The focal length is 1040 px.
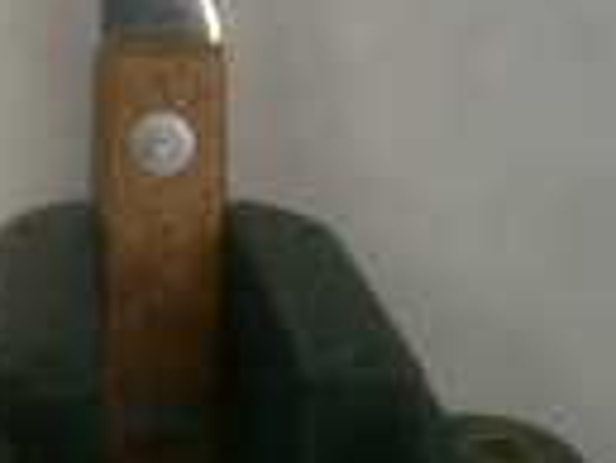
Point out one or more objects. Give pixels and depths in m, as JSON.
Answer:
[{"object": "fork", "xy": [159, 236], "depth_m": 0.085}]

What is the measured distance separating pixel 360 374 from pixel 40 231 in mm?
32

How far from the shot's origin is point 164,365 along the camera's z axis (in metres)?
0.09

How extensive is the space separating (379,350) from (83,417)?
0.02 metres

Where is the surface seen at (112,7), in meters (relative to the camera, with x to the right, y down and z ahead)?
(-0.017, -0.020, 0.090)

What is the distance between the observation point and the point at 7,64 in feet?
0.43

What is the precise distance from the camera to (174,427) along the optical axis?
8.5 centimetres

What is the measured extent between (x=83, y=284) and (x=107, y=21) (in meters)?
0.03

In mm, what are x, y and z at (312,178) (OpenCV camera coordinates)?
(0, -7, 137)

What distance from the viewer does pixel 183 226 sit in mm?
86

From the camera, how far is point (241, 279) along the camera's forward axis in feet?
0.28

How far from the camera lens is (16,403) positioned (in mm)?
64

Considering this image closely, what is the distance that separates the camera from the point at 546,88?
0.475ft

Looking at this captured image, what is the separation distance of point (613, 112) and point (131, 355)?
85 millimetres

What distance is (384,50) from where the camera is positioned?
0.462 ft
